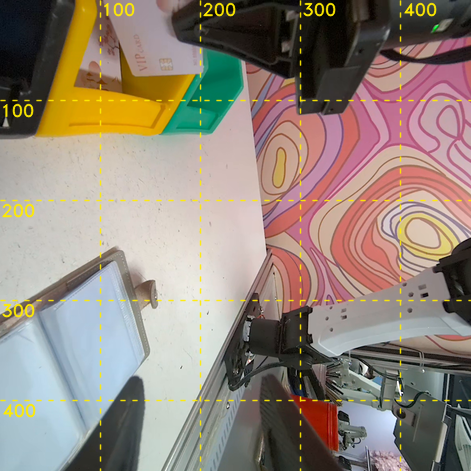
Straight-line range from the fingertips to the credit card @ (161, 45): 19.2 centimetres.
